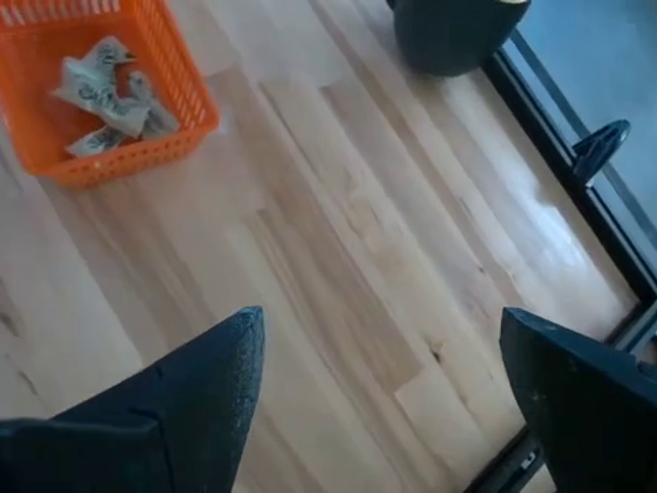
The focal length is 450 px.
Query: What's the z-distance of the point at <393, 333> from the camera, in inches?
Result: The z-distance from the camera to the point at <393, 333> is 13.3 in.
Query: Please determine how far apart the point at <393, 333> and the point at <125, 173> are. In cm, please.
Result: Between the point at <393, 333> and the point at <125, 173>, the distance is 22.6 cm.
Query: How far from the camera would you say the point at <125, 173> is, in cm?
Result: The camera sees the point at <125, 173> at a depth of 31.1 cm.
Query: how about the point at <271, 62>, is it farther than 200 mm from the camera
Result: Yep
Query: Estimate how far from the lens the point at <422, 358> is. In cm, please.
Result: The depth of the point at <422, 358> is 34.0 cm.
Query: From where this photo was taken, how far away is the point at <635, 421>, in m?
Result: The distance between the lens and the point at <635, 421> is 0.062 m.
